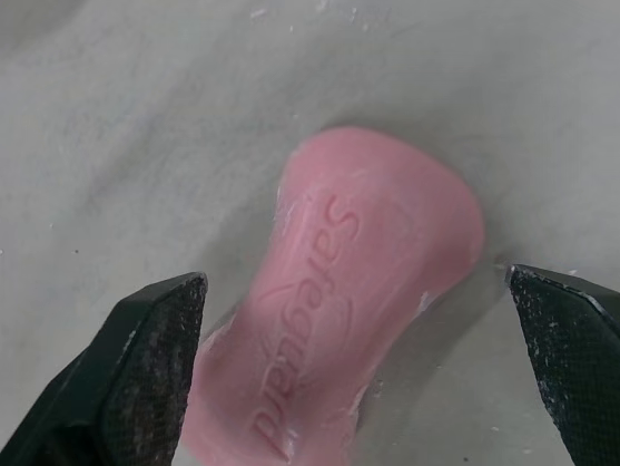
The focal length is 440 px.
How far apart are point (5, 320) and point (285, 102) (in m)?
0.110

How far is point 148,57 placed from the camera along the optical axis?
5.01 inches

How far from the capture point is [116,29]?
0.427 ft

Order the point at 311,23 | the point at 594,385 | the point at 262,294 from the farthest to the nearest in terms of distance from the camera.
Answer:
the point at 311,23 → the point at 262,294 → the point at 594,385

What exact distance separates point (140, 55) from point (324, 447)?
116 mm

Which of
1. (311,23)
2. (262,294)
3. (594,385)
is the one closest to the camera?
(594,385)

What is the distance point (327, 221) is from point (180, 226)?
5.0 centimetres

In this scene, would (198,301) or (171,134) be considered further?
(171,134)

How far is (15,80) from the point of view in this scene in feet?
0.454

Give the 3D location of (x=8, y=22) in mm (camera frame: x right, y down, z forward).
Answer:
(-94, -65, 139)

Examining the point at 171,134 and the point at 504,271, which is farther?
the point at 171,134

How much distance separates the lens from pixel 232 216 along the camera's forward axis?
0.119m

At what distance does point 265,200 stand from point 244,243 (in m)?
0.013

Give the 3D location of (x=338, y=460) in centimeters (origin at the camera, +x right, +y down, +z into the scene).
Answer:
(0.6, 5.0, 9.4)

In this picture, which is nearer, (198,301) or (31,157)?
(198,301)

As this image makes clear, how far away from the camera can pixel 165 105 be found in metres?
0.126

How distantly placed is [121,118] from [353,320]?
3.57 inches

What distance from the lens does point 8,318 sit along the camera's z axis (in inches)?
5.37

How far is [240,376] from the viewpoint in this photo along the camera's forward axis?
92 millimetres

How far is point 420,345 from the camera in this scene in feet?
0.339

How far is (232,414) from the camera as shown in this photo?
91 millimetres

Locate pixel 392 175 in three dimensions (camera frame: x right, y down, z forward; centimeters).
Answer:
(1.8, -1.2, 9.3)

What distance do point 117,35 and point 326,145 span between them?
0.077 metres
